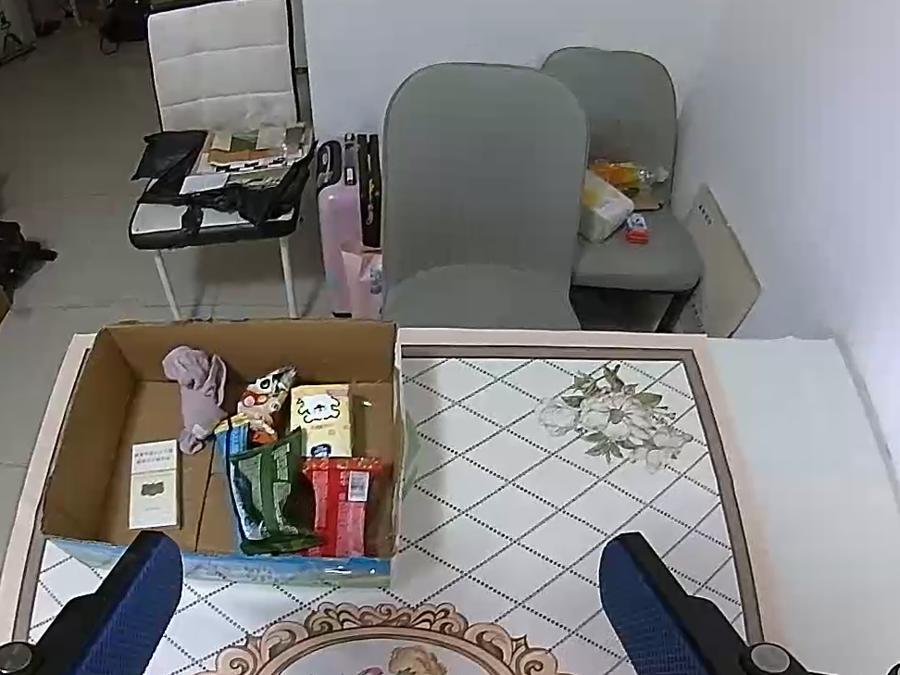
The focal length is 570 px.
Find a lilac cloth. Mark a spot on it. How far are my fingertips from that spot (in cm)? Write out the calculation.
Where the fingertips would meet: at (393, 537), depth ≈ 12.9 cm
Lilac cloth: at (199, 373), depth ≈ 59.2 cm
Ahead = object depth - fingertip depth = 59.2 - 12.9 = 46.3 cm
Right of the fingertips ≈ -20.5 cm
Down from the fingertips ≈ -4.4 cm
Distance = √(ahead² + right² + down²) = √(46.3² + (-20.5)² + (-4.4)²) = 50.8 cm
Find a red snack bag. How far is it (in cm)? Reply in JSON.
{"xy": [343, 478], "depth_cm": 54.4}
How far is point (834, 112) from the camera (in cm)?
68.2
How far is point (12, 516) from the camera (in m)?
1.302
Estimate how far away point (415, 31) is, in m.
1.180
